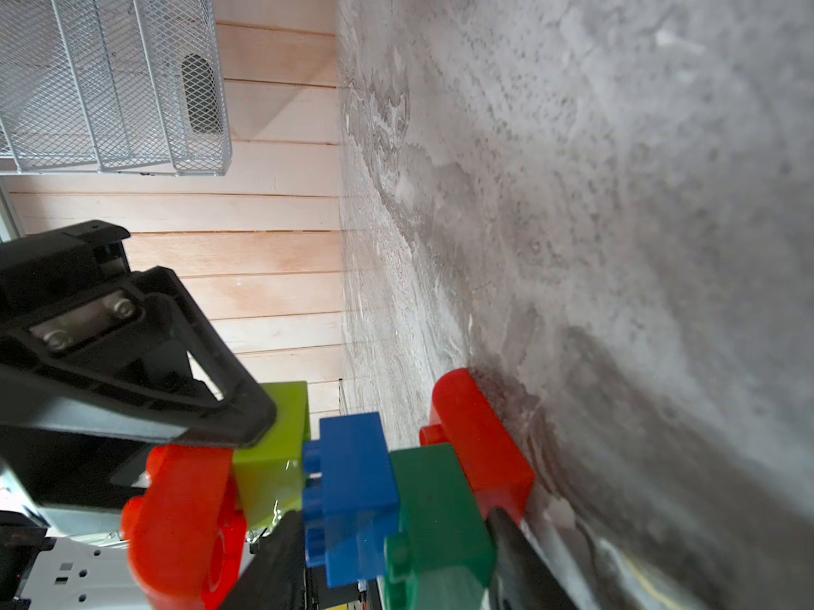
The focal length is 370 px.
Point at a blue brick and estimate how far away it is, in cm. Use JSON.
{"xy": [351, 500], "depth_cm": 8.8}
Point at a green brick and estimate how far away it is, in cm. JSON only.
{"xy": [442, 550], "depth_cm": 8.2}
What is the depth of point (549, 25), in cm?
8.1
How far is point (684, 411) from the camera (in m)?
0.059
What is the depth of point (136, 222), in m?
0.503
